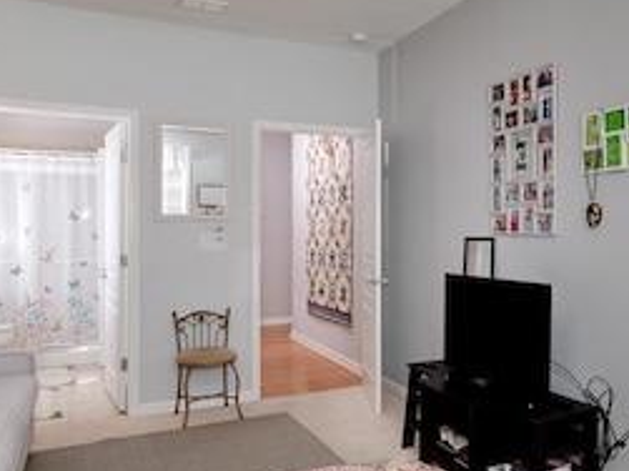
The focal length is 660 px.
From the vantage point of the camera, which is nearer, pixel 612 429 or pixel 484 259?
pixel 612 429

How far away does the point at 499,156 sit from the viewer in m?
3.64

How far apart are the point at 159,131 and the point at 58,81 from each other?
65 centimetres

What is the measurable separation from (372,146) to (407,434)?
7.04 feet

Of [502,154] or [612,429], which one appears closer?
[612,429]

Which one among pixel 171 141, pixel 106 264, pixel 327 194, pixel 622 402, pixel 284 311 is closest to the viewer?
pixel 622 402

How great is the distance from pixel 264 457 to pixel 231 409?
3.49ft

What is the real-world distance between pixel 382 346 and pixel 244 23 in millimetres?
2558

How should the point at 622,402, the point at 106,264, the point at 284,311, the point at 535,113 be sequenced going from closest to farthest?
the point at 622,402 < the point at 535,113 < the point at 106,264 < the point at 284,311

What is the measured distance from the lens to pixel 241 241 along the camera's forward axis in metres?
5.08

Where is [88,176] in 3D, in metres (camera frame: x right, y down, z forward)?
(-2.06, -0.59, 7.06)

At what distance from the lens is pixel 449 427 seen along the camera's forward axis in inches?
133

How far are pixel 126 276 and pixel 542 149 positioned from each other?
3.00 metres

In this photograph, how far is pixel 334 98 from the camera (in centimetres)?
527

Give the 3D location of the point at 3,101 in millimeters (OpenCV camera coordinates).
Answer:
(-1823, -840, 4603)

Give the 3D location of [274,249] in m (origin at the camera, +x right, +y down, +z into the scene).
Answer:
(-0.39, 0.15, 8.40)

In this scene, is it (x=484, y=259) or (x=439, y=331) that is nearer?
(x=484, y=259)

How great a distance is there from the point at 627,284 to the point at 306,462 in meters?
2.03

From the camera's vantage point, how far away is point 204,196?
16.5 ft

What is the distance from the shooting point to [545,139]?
3240 mm

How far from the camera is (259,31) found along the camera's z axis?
16.3 feet

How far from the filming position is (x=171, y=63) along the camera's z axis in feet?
16.2

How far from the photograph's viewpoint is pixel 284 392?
5367mm
